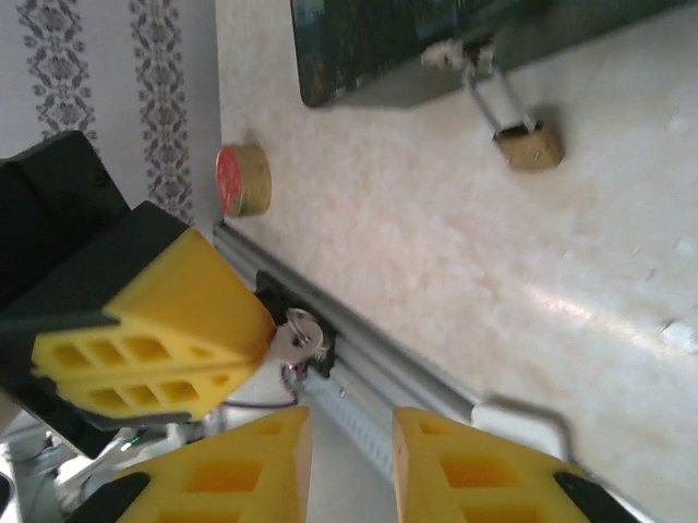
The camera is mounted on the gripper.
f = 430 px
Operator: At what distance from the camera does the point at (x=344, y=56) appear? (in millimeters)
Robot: 243 mm
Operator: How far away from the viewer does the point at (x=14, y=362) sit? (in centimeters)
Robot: 11.8 cm
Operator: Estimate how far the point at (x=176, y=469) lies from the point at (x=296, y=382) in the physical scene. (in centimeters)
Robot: 50.6 cm
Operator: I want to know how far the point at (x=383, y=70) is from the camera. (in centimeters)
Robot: 21.8 cm
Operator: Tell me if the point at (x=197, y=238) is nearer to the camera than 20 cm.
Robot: yes
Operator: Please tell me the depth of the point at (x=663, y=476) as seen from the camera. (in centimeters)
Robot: 21.7 cm
